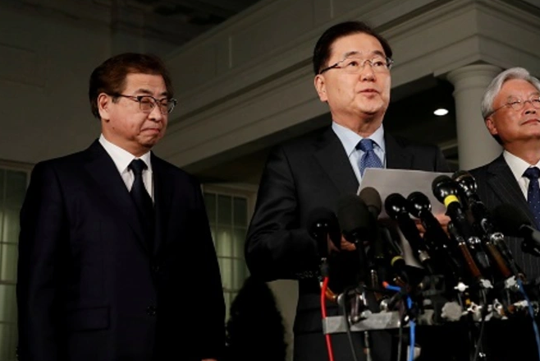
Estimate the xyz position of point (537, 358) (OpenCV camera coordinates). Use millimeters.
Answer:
(818, 541, 2266)

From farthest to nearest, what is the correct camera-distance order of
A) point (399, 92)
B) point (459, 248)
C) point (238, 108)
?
point (238, 108)
point (399, 92)
point (459, 248)

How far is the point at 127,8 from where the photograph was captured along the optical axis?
1083cm

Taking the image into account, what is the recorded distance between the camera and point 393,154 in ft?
6.72

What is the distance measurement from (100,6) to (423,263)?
32.5ft

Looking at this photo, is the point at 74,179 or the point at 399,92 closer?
the point at 74,179

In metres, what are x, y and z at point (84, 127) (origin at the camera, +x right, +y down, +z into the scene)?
(-2.47, -0.71, 10.26)

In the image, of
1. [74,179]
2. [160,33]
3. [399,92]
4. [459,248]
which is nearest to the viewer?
[459,248]

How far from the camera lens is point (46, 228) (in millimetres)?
2189

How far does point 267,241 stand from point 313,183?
0.27m

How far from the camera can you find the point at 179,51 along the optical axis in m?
10.2

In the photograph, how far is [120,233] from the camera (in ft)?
7.33

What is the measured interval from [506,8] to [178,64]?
485cm

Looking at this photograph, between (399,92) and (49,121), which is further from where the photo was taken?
(49,121)

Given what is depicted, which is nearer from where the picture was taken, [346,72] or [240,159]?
[346,72]

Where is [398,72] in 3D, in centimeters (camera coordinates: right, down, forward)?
(120, -101, 707)

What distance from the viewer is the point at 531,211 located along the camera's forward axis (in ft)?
7.99

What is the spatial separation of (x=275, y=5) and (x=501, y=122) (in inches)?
249

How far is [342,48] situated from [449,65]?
4776 mm

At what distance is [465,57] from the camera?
21.0ft

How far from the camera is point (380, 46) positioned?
6.75ft

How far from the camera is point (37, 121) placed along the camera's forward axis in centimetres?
994

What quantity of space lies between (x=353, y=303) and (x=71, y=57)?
376 inches
